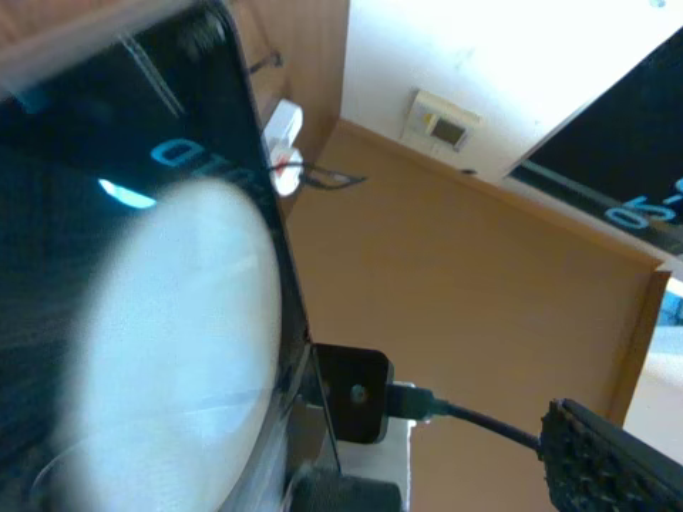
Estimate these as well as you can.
**Compute the depth of the spot at pixel 429,32 in camera coordinates. Use inches.**
25.4 inches

**Compute the depth of the spot at pixel 490,350 in camera coordinates. Use inches.**
33.9 inches

**Compute the depth of the spot at pixel 631,327 in camera coordinates. Use inches.**
34.4 inches

**Compute the depth of the spot at pixel 491,387 in camera coordinates. Use inches.**
33.4 inches

**Compute the depth of the spot at pixel 547,194 in camera coordinates. Use inches.**
35.1 inches

**Compute the depth of the spot at pixel 276,49 in camera coordinates. Use inches.**
19.1 inches

